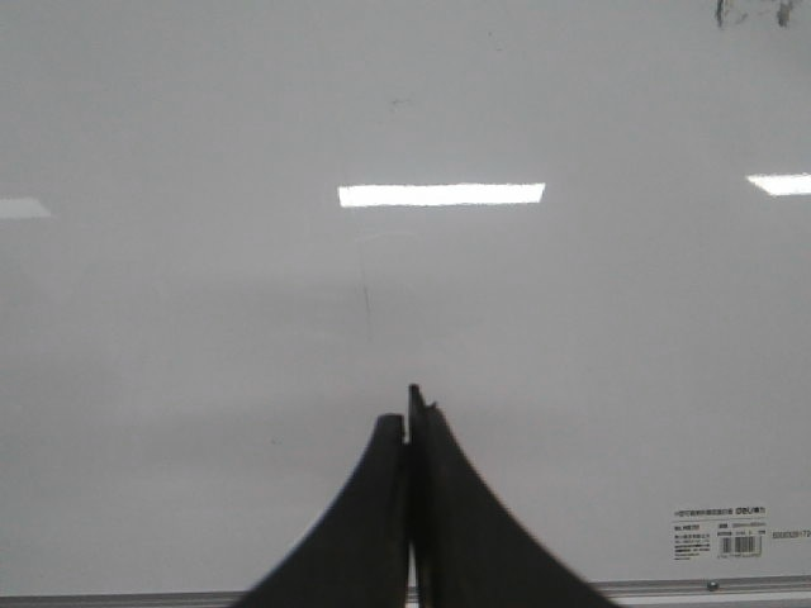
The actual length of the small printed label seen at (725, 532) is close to 4.8 centimeters.
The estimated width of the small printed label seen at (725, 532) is 2.6 centimeters.
